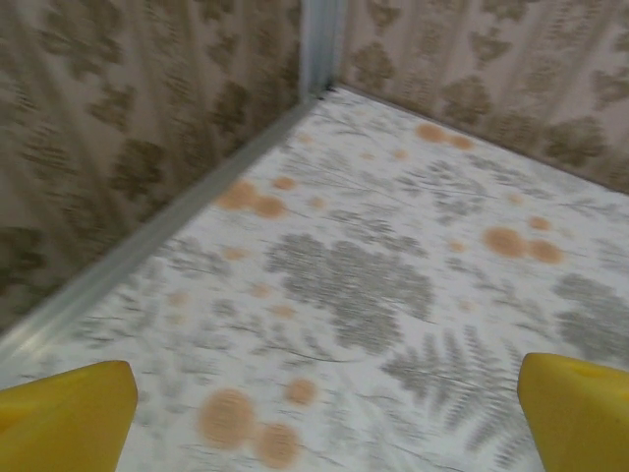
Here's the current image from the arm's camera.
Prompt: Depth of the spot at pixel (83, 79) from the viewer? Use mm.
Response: 301mm

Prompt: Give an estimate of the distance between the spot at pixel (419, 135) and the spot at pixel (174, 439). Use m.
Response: 0.421m

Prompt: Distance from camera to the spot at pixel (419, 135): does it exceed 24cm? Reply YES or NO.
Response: YES

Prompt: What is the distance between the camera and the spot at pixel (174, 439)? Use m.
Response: 0.257m

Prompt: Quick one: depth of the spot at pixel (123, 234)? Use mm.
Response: 413mm

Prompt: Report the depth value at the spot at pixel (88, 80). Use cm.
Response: 30.6cm

